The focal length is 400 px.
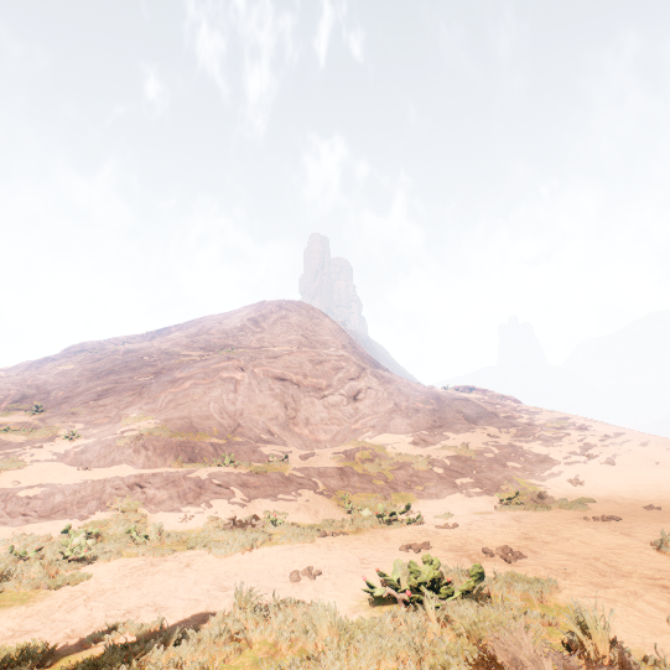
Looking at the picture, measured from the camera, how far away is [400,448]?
63.4 feet

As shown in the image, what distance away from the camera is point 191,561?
24.5 ft

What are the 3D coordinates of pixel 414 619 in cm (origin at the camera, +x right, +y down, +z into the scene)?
(79, 285, 381)

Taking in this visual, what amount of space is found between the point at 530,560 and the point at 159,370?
2742 centimetres

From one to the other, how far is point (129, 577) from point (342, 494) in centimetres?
763

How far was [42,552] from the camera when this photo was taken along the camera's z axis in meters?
8.59

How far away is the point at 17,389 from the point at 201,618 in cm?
3190

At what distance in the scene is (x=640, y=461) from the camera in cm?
1663

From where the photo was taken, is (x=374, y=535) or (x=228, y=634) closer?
(x=228, y=634)

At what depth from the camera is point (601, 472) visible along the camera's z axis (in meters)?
16.2

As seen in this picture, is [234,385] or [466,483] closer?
[466,483]

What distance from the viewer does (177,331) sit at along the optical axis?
43990 mm

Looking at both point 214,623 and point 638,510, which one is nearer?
point 214,623

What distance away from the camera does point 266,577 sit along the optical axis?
6.05 meters

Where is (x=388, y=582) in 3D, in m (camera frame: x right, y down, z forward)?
(0.70, 3.24, 5.00)

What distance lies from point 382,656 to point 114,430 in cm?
1939

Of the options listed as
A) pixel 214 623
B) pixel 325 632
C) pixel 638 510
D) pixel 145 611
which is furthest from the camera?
pixel 638 510

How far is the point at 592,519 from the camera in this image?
10124 mm

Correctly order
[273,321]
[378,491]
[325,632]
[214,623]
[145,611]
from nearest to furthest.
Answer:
[325,632] → [214,623] → [145,611] → [378,491] → [273,321]

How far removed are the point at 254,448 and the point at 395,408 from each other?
33.1 ft

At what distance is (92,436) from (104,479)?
621 cm

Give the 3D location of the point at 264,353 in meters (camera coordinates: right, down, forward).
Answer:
(-4.91, 1.42, 27.96)

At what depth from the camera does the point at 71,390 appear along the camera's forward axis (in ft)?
92.3
